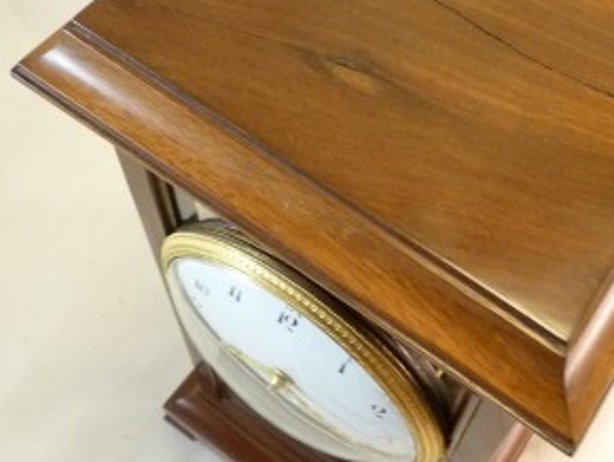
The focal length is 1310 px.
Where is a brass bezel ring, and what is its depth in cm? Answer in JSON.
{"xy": [320, 316], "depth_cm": 39.2}
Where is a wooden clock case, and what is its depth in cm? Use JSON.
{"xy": [416, 157], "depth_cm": 37.0}
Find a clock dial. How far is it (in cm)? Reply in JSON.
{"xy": [297, 352], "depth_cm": 42.8}
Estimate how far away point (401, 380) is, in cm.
40.0
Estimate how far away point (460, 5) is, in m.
0.403
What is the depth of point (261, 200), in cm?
37.0
